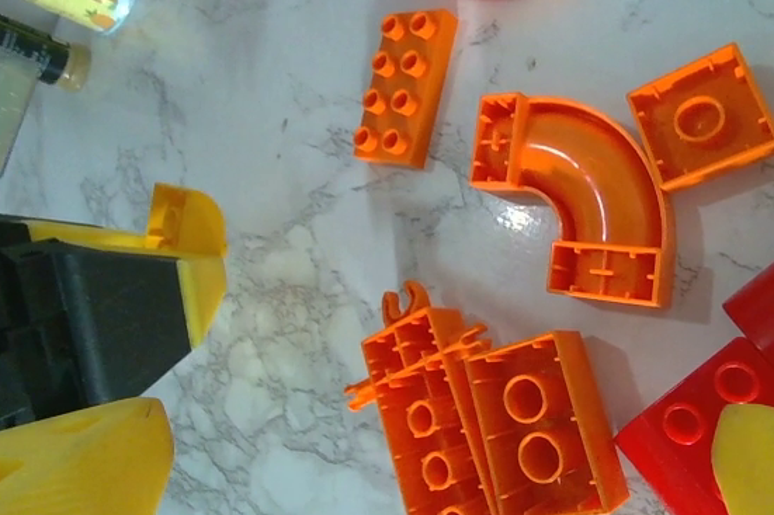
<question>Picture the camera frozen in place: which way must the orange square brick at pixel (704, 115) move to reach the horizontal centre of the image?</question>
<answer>Left</answer>
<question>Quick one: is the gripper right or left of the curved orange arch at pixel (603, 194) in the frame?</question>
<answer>Left</answer>
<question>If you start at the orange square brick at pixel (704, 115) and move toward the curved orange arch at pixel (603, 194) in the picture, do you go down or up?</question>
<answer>Down</answer>
